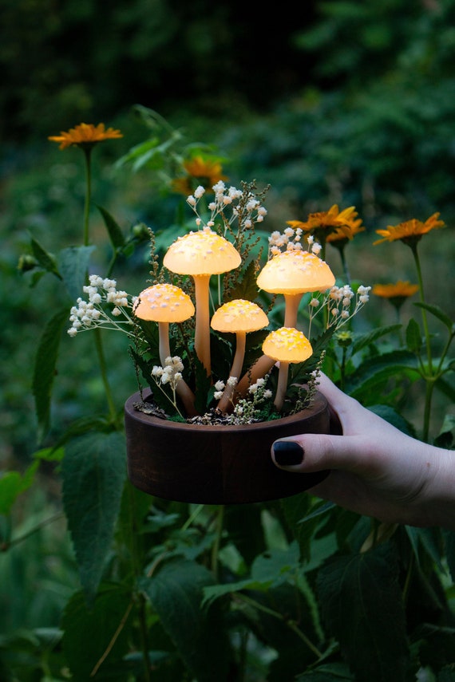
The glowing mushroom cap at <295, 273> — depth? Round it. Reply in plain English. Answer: I'd estimate 84cm.
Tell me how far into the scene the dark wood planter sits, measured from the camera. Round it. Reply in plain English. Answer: The depth is 84cm.
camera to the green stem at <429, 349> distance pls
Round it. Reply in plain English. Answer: Maybe 98cm.
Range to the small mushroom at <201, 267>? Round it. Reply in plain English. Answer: The depth is 83cm.
